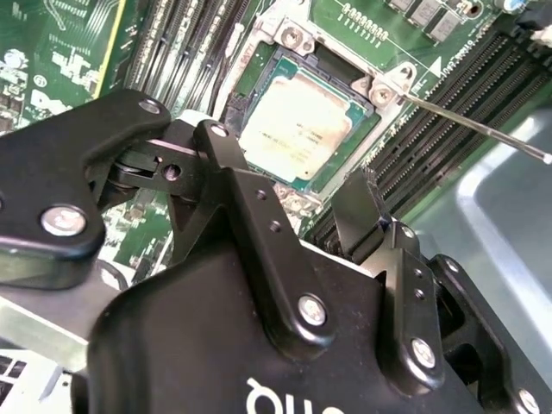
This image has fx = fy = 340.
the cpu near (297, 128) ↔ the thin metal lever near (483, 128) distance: 76 millimeters
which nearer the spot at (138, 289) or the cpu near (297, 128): The spot at (138, 289)
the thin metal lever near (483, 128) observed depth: 111 millimeters
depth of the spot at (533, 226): 145 millimeters
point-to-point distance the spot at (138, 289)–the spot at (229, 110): 115 millimeters
